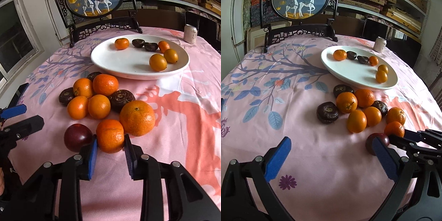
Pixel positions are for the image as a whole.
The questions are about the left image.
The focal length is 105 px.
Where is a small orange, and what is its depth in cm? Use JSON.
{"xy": [111, 135], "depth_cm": 10.8}
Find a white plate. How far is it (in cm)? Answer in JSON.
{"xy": [113, 59], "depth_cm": 25.5}
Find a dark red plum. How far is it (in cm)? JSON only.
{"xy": [77, 136], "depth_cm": 11.8}
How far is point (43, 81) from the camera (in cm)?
29.2
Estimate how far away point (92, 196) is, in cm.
9.7
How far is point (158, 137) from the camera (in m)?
0.129
